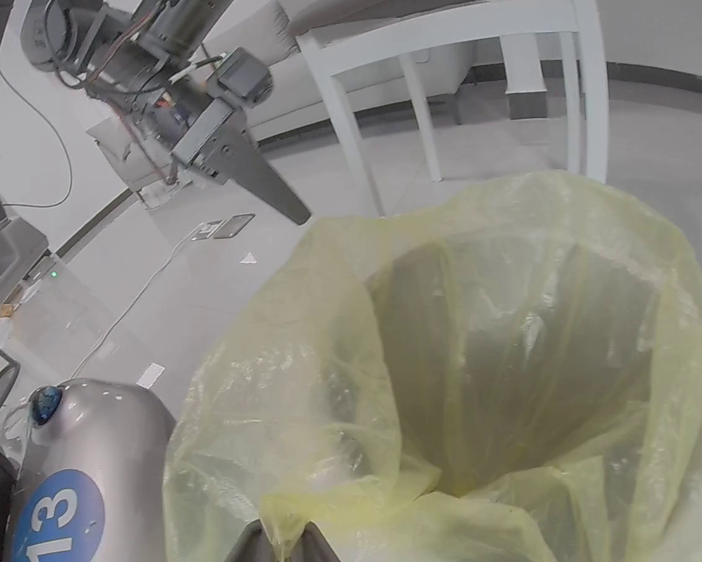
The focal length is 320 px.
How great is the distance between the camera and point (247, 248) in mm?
941

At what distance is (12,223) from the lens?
10.44 inches

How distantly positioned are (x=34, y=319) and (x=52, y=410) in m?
2.217

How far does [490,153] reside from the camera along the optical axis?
3.062ft

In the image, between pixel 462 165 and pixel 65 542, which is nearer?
pixel 65 542

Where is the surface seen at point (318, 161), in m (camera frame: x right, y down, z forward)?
(-0.124, -0.502, 1.349)

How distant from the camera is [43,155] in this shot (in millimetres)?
2393

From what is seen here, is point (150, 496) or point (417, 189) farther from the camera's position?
point (417, 189)

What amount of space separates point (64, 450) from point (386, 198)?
2.875 ft

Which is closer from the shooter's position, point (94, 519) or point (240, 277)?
point (94, 519)

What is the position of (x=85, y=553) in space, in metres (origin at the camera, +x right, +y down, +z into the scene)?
(-0.154, 0.158, 0.101)

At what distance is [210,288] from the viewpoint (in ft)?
2.710

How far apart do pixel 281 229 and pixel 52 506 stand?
0.892 metres

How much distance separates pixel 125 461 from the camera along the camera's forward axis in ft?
0.542

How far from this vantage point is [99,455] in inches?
6.42

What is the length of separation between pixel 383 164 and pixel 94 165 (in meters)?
3.627

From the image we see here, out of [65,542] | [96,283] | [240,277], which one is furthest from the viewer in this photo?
[96,283]

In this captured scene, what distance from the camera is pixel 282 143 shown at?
6.270ft

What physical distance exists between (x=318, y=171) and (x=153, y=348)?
892 mm

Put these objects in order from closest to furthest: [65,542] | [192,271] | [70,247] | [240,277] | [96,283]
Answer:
[65,542] → [240,277] → [192,271] → [96,283] → [70,247]

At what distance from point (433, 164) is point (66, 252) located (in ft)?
12.734

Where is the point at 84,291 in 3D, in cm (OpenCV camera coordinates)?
(-140.1, -1.1, 134.6)

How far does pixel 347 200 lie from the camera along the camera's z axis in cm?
95.7
